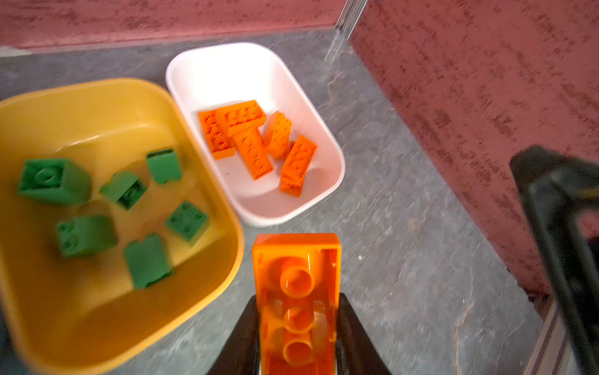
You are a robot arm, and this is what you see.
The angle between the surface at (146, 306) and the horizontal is 5°.
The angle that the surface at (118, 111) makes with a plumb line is 9°.
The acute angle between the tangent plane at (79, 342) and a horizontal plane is 82°.
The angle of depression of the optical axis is 61°.
